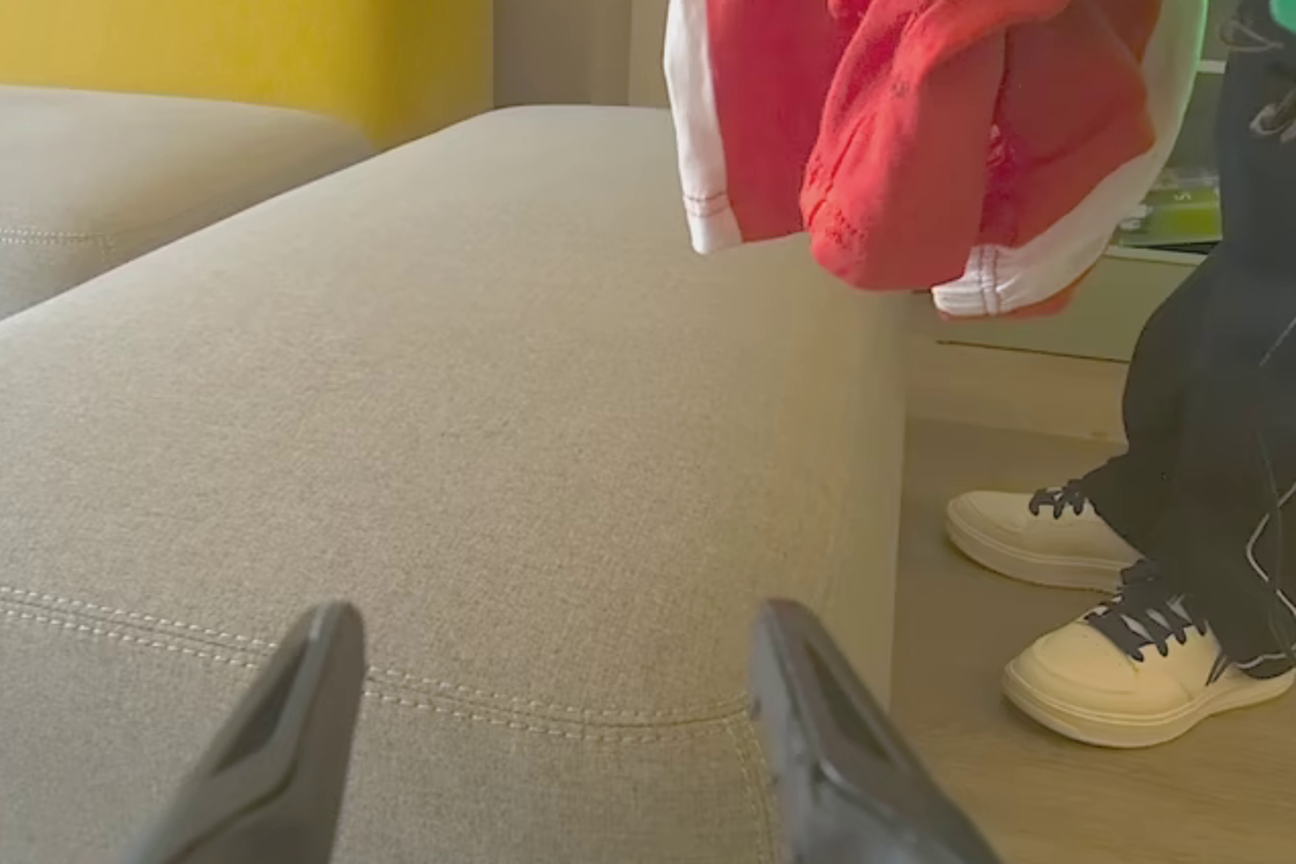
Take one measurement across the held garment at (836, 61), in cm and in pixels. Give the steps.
True span: about 12.0 cm
Opposite edges: (667, 61), (1142, 61)
Span in pixels = 1142 - 667 = 475 px
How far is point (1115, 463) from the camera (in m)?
0.924
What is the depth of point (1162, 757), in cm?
81.2
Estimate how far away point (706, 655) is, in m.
0.364
